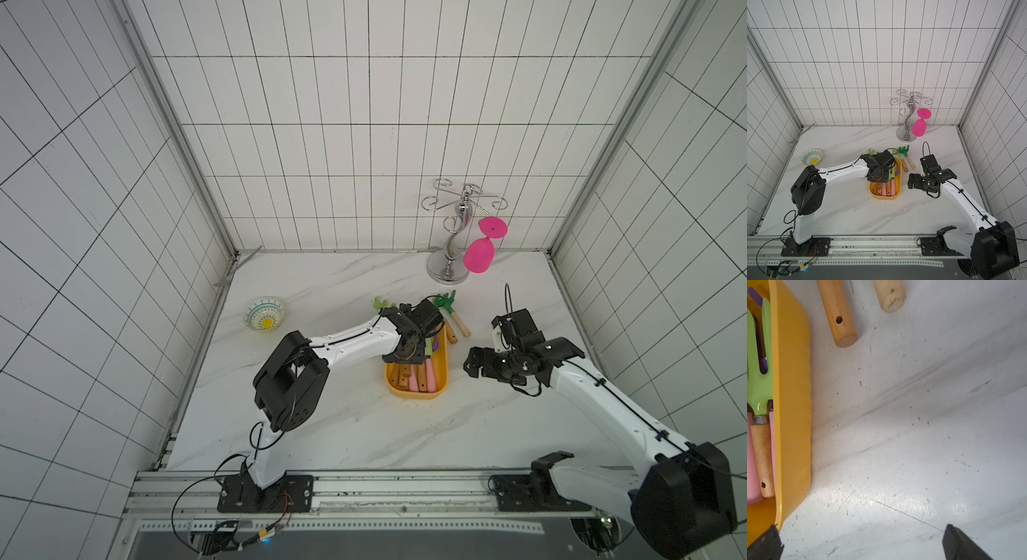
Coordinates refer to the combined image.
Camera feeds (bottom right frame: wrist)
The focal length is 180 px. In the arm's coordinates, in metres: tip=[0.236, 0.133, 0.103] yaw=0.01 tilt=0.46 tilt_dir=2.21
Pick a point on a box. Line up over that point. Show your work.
Box: at (792, 387)
Spot straight below the gripper: (891, 480)
Gap right in the picture ~ -0.078 m
Gap up in the picture ~ 0.084 m
Picture right, in the arm's axes = (cos(yaw), sin(yaw)) = (cos(0.01), sin(0.01)) = (1.000, 0.010)
Picture up, in the arm's axes = (-sin(yaw), cos(yaw)) = (-0.010, 1.000)
Move = gap right * picture right + gap up * picture up = -0.078 * (1.000, 0.010) + 0.084 * (-0.010, 1.000) = (-0.079, 0.083) m
Goal = tip + move = (0.236, 0.133) + (-0.079, 0.083) = (0.157, 0.216) m
Distance to move = sqrt((-0.079)**2 + 0.083**2) = 0.115 m
Lined up before the move (within 0.02 m)? 0.115 >= 0.02, so no
